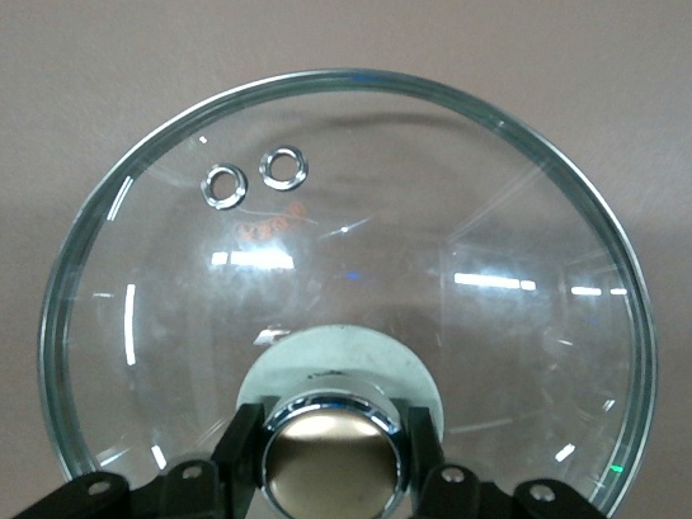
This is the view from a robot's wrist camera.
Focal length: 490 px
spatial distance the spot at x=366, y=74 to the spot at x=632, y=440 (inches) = 7
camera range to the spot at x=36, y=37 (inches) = 9
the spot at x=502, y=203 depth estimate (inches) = 8
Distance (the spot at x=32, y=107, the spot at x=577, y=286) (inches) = 10
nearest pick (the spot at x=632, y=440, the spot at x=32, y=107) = spot at x=632, y=440
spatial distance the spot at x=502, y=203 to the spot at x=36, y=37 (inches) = 9
